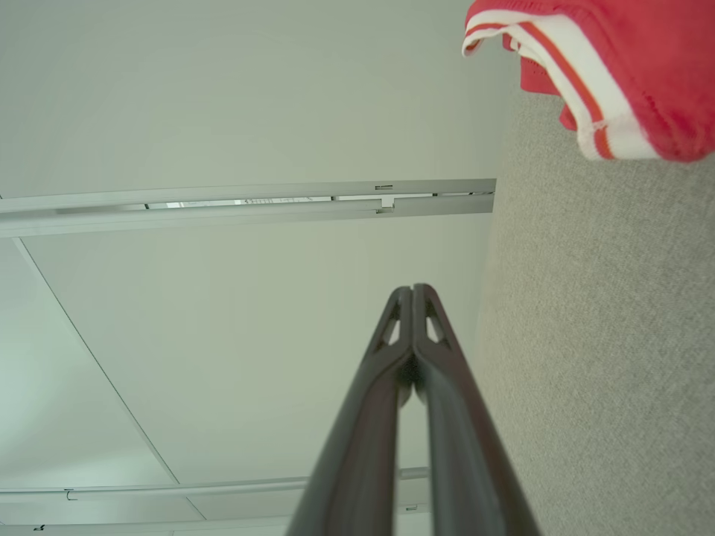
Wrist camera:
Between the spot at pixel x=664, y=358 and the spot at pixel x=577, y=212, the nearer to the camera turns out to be the spot at pixel x=664, y=358.
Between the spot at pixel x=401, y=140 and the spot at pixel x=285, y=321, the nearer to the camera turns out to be the spot at pixel x=401, y=140.
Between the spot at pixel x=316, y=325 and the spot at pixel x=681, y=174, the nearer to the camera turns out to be the spot at pixel x=681, y=174.
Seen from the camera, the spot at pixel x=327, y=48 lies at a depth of 61.6 centimeters.
